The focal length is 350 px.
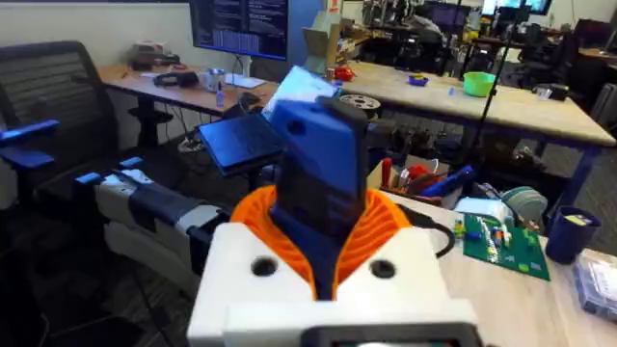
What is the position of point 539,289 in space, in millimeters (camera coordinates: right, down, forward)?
(402, 216, 624)

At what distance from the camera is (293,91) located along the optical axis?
3.857 ft

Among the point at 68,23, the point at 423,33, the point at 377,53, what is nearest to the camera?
the point at 68,23

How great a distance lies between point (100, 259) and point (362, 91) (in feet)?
5.546

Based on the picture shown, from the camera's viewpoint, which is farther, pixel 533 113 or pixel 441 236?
pixel 533 113

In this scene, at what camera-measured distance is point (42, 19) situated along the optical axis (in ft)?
5.876

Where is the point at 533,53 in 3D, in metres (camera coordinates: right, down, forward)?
(3.859, -2.011, 6.154)

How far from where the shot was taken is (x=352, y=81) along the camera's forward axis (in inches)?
90.88

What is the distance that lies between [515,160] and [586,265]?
1882 millimetres

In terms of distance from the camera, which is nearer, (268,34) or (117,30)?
(268,34)

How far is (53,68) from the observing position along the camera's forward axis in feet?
5.256

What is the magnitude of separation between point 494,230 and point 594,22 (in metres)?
6.629

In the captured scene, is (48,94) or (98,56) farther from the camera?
(98,56)

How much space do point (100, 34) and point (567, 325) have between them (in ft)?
8.060

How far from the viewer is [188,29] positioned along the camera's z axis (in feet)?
8.750

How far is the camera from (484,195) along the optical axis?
3.268ft

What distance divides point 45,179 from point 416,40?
8.435ft

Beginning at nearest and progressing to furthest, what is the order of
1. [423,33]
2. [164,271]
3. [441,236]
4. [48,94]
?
[164,271] → [441,236] → [48,94] → [423,33]

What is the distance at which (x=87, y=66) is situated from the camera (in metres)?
1.730

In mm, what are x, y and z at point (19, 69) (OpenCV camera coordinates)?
(-1240, -417, 1490)

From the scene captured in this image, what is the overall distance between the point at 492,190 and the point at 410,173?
0.252 metres

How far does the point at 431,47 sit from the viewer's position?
3716 mm

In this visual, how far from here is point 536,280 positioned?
64.3cm
